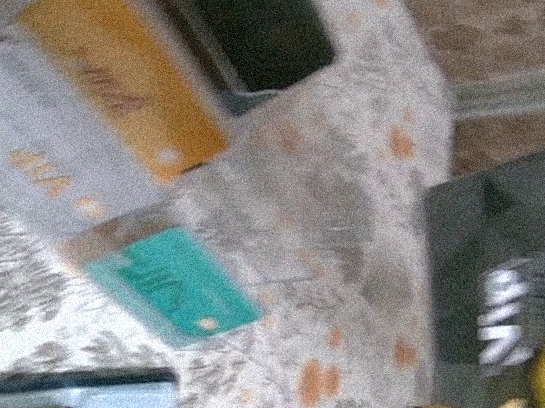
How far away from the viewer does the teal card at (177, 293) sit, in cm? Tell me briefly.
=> About 27.9 centimetres from the camera.
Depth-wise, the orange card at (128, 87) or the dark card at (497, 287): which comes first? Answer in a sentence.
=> The dark card sits closer.
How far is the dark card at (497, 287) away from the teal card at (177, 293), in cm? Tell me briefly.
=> approx 17.2 centimetres
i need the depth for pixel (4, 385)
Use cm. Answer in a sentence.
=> Its depth is about 22.3 centimetres.
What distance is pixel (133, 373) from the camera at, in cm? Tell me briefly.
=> Roughly 28.7 centimetres.
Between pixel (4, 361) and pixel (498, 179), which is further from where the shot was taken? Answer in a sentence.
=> My answer is pixel (4, 361).
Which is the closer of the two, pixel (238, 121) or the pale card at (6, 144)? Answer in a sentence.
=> The pale card at (6, 144) is closer.
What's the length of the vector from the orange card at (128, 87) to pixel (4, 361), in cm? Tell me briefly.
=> About 12.7 centimetres apart.
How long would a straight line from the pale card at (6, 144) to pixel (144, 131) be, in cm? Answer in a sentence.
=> That's roughly 5.3 centimetres.
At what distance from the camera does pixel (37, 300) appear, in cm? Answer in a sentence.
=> Pixel (37, 300) sits about 24.0 centimetres away.
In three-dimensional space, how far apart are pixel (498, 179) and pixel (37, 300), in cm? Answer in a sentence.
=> It's about 19.5 centimetres.
